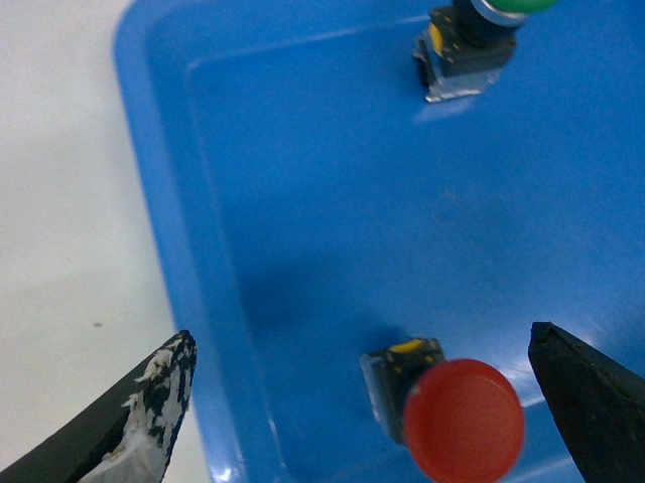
I'm trying to tell which is farther from the camera, the red button seen at 464,418 or the white table seen at 61,200.
1: the white table
2: the red button
Answer: 1
Identify the one closer to the camera: the shallow blue tray seen at 161,200 or the spot at 449,155.
1: the shallow blue tray seen at 161,200
2: the spot at 449,155
Answer: 1
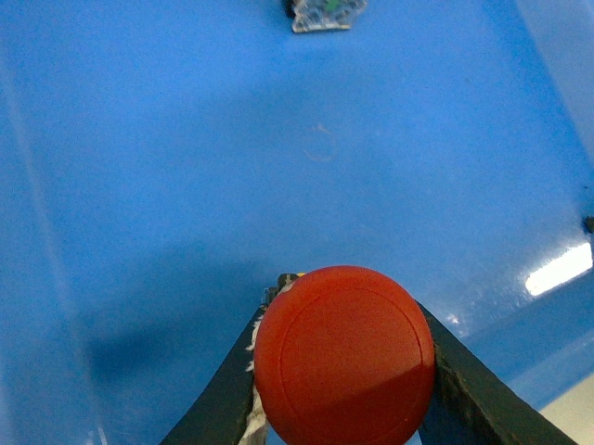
I'm trying to tell which is farther from the camera, the spot at 102,107 or the red button seen at 343,356.
1: the red button seen at 343,356
2: the spot at 102,107
Answer: 2
Identify the one closer to the camera: the spot at 480,188 or the spot at 536,368.
1: the spot at 480,188
2: the spot at 536,368
Answer: 2
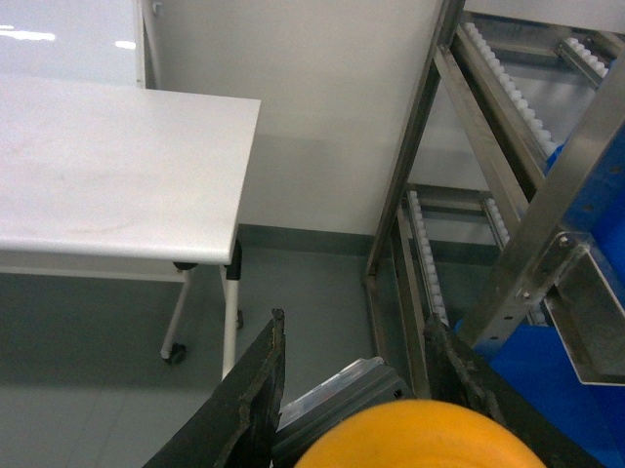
I'm trying to tell which is farther from the camera, the spot at 260,347 or the yellow button seen at 414,437.
1: the yellow button seen at 414,437
2: the spot at 260,347
Answer: 2
Identify the one closer to the camera: the spot at 145,226 or the roller rack seen at 507,166.
1: the roller rack seen at 507,166
2: the spot at 145,226
Answer: 2
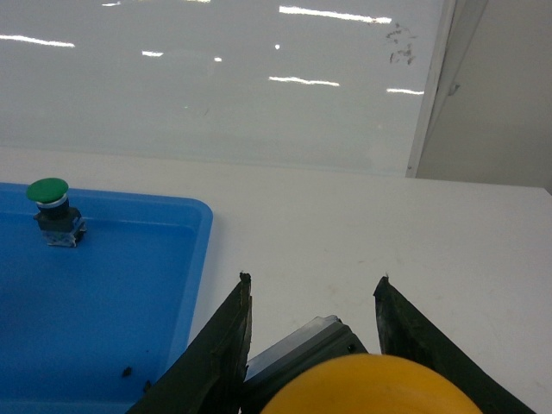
I'm trying to tell which is farther from the camera, the spot at 511,228 or the yellow-orange button seen at 371,388.
1: the spot at 511,228
2: the yellow-orange button seen at 371,388
Answer: 1
Identify the one closer to the camera: the spot at 129,284 or the spot at 79,185.
1: the spot at 79,185
2: the spot at 129,284
Answer: 2
